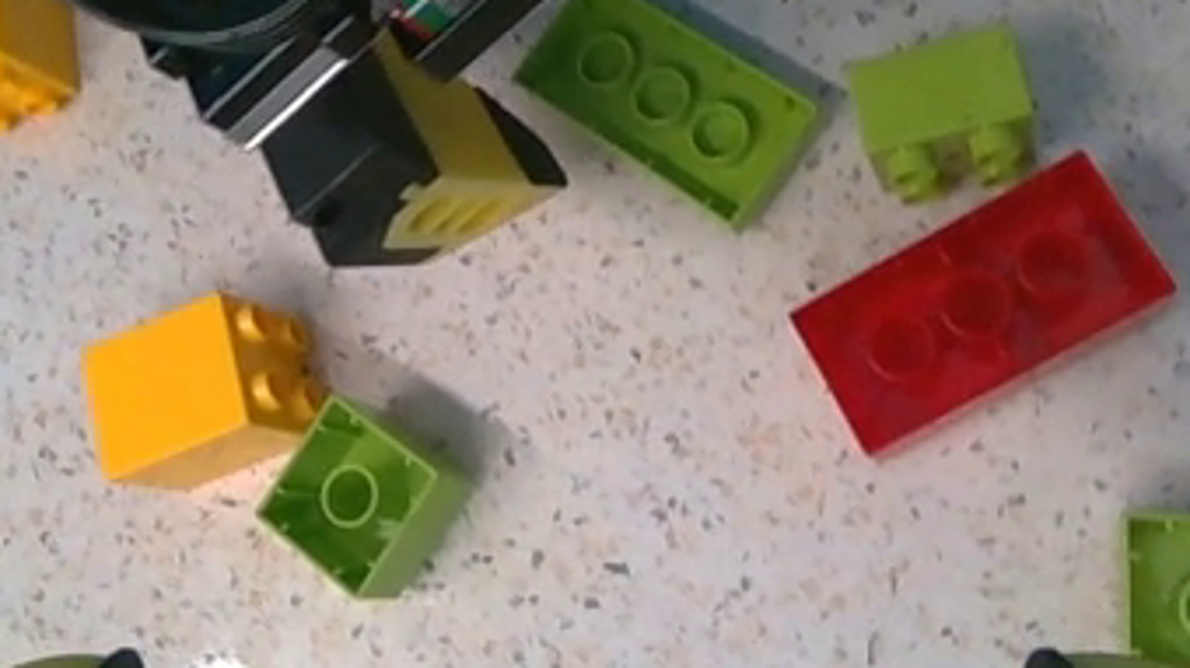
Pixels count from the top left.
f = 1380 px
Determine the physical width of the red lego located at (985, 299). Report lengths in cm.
3.1 cm

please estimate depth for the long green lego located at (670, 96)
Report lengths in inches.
11.9 in

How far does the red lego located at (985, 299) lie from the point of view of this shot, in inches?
10.1 in

